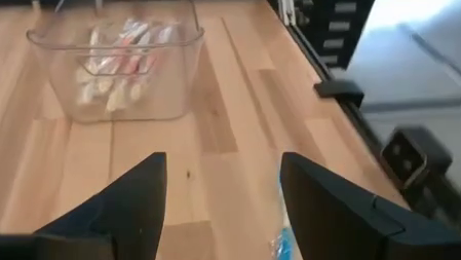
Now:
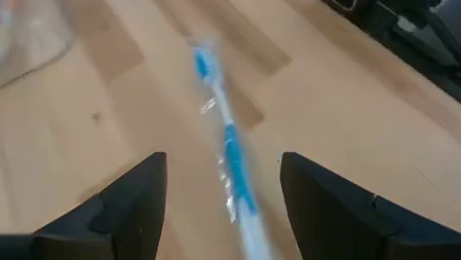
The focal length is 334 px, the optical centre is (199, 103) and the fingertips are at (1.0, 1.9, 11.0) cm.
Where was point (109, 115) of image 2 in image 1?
[198, 178]
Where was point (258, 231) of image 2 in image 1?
out of view
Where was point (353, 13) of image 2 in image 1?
[406, 191]
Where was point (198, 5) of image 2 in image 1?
[287, 129]
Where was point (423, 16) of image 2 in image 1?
[456, 214]
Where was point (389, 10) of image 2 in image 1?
[433, 199]
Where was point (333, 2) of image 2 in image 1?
[392, 173]
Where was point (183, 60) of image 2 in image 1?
[265, 165]
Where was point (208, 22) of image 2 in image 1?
[292, 145]
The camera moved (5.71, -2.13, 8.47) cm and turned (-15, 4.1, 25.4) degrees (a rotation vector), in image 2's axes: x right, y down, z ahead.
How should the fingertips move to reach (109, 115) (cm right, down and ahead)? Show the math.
Match in image 1: (198, 178)
Lens distortion: small
Without the rotation = (198, 178) rotated by (15, -4.1, -25.4) degrees = (188, 91)
Disparity in x = 188 - 109 = 79 px
Pixels from centre = 188 - 199 = -11 px
Depth = (focal length * move right - pixels from centre * move ahead) / disparity = (334 * 5.71 - (-11) * 8.47) / 79 = (1907.14 - (-93.17)) / 79 = 2000.31 / 79 = 25.3 cm
Right of the camera = (x - centre x) * depth / focal length = (109 - 199) * 25.3 / 334 = -6.8 cm
Down from the camera = (y - centre y) * depth / focal length = (115 - 103) * 25.3 / 334 = 0.9 cm
From the fingertips = (right, down, depth) - fingertips = (-6.8, 0.9, 25.3) - (1.0, 1.9, 11.0) = (-7.8, -1.0, 14.3) cm
Between the fingers? no
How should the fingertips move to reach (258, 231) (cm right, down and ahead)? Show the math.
Match in image 1: out of view, so can't triangulate
Estimated depth ≈ 18.4 cm
Right of the camera = (x - centre x) * depth / focal length = (258 - 199) * 18.4 / 334 = 3.3 cm
Down from the camera = (y - centre y) * depth / focal length = (231 - 103) * 18.4 / 334 = 7.1 cm
From the fingertips = (right, down, depth) - fingertips = (3.3, 7.1, 18.4) - (1.0, 1.9, 11.0) = (2.3, 5.2, 7.4) cm
Between the fingers? no
